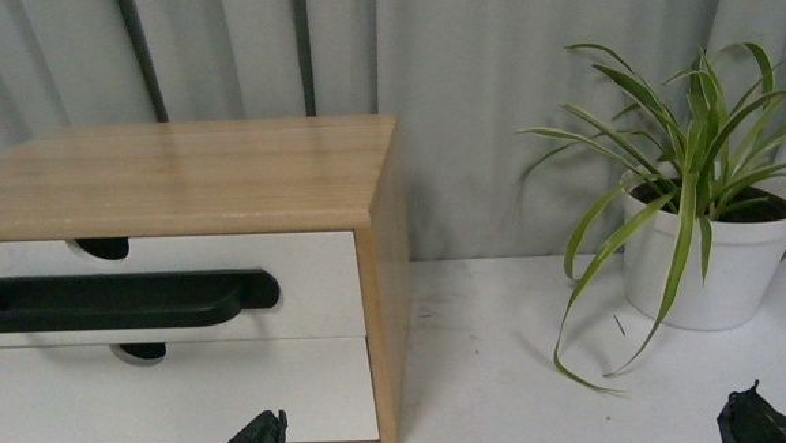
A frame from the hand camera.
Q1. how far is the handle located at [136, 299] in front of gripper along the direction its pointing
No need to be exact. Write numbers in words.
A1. two hundred five millimetres

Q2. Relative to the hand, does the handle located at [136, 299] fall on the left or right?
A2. left

